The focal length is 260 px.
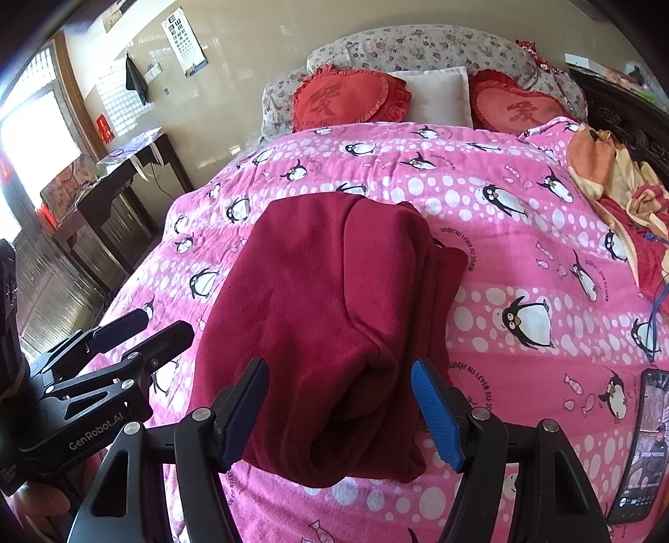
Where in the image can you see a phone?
(640, 443)

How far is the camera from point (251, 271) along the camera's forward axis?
21.9 centimetres

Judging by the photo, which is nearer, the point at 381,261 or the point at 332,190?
the point at 381,261

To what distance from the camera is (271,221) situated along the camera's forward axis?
259mm

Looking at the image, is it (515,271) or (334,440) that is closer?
(334,440)

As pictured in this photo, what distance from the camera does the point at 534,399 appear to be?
0.140 metres

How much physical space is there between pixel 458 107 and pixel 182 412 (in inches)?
37.95

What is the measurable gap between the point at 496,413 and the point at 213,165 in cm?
190.8

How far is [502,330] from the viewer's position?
184 mm

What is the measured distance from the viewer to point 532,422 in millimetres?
130

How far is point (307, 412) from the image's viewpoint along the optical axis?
0.115 meters

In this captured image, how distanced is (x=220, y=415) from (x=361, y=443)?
0.265ft

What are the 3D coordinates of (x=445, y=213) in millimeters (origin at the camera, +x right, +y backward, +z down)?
(117, -250, -89)

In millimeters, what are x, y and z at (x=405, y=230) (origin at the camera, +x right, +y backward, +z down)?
(50, -177, -47)

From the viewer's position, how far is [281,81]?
757 millimetres

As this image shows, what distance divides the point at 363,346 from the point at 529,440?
0.305 feet

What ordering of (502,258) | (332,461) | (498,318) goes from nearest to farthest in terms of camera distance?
1. (332,461)
2. (498,318)
3. (502,258)

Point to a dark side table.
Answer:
[126,176]

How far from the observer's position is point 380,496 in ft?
0.444
